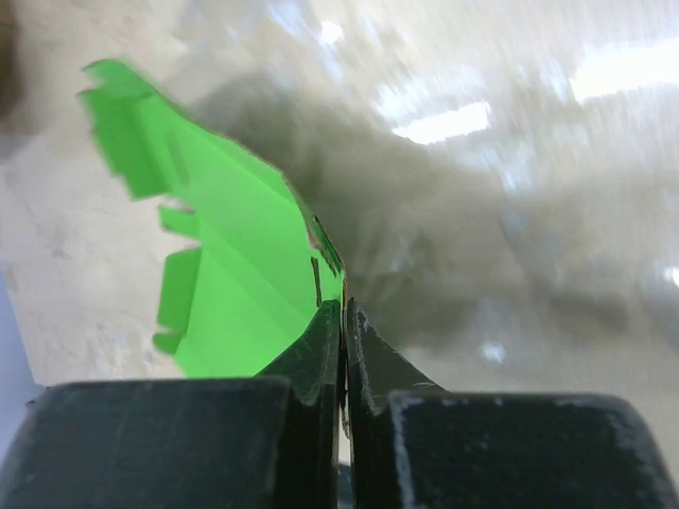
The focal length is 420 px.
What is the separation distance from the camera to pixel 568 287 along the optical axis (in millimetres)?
152

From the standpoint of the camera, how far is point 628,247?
0.454 feet

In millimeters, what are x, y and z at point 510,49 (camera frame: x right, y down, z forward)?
(58, -75, 147)

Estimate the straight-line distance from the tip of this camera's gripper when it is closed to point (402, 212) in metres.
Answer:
0.059

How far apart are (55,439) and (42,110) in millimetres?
456

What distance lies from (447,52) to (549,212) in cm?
7.2

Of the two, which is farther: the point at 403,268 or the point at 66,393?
the point at 403,268

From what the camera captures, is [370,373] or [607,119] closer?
[370,373]

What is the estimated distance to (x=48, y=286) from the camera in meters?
0.461

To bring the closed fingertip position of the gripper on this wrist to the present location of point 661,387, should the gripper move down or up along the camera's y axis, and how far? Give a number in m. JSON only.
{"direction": "down", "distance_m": 0.025}

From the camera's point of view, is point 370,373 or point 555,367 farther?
point 555,367

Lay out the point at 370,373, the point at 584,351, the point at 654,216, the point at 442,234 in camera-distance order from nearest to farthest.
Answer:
the point at 370,373
the point at 654,216
the point at 584,351
the point at 442,234

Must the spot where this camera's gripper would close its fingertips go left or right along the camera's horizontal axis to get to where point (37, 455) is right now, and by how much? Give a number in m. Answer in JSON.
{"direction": "left", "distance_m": 0.021}

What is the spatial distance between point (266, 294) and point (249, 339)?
0.138 ft

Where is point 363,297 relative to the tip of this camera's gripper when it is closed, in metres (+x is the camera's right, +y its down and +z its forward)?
(0.009, 0.000, 0.058)

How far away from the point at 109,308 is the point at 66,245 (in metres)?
0.089

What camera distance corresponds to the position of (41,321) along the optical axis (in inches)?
19.62

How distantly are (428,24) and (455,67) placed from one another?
0.068ft

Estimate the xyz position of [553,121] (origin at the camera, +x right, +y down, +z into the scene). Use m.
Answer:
(0.071, -0.048, 0.144)

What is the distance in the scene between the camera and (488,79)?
0.153m

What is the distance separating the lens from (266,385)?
34 mm

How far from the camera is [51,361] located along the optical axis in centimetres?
50.6

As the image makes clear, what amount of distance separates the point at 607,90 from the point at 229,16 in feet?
0.616

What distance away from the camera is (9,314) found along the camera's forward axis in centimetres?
57.3

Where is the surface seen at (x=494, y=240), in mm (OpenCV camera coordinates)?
(58, -8, 164)

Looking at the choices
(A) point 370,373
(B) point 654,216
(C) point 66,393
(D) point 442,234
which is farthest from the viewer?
(D) point 442,234

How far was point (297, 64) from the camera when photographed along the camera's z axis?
20.2 cm
